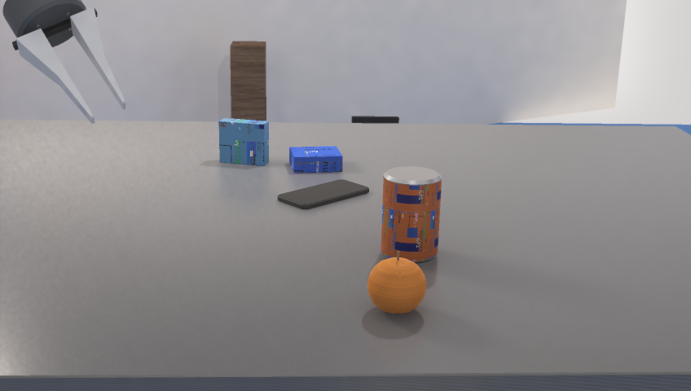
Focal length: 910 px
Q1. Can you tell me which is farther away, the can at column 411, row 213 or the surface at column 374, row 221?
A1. the surface at column 374, row 221

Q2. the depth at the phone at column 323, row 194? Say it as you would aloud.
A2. one thousand four hundred eight millimetres

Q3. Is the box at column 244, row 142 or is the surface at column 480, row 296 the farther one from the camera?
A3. the box at column 244, row 142

